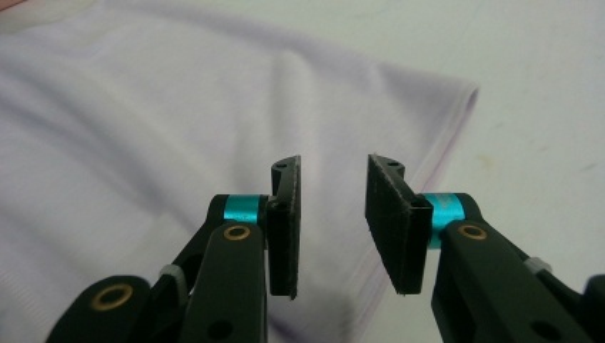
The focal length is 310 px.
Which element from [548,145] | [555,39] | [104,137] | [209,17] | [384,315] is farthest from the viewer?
[209,17]

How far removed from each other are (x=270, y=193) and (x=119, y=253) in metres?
0.082

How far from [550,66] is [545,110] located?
51mm

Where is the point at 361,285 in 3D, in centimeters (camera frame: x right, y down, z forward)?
(2.7, 5.1, 13.9)

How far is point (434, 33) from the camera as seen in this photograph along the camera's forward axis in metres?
0.257

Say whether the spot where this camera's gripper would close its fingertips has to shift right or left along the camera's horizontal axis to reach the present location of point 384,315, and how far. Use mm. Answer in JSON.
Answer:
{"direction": "right", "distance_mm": 26}

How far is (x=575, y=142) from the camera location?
0.180m

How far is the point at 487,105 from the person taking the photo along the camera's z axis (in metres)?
0.202

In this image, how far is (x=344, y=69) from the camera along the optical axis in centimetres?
23.4

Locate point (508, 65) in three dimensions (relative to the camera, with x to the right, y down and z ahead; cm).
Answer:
(15.3, -7.9, 22.6)

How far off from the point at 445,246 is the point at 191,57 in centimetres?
25.2

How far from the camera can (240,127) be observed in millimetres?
204

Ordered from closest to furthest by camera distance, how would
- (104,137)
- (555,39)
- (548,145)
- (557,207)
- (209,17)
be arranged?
(557,207) → (548,145) → (104,137) → (555,39) → (209,17)

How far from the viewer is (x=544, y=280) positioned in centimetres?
6.2

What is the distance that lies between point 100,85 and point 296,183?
0.232 metres

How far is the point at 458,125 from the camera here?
193 mm

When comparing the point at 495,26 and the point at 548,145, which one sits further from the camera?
the point at 495,26

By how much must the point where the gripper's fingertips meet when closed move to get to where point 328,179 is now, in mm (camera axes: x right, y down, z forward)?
(6, -4, 62)

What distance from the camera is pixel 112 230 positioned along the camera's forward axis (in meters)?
0.163

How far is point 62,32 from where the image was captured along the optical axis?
0.999 feet

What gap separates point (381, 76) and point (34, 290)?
0.238 metres

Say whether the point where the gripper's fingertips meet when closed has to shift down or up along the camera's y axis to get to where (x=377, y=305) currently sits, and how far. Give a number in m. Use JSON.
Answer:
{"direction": "down", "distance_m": 0.049}

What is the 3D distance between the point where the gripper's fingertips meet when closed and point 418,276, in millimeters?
44

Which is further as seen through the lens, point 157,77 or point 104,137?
point 157,77

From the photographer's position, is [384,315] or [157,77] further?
[157,77]

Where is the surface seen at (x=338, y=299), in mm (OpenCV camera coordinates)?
(16, 56, 136)

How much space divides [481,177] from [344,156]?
7.6cm
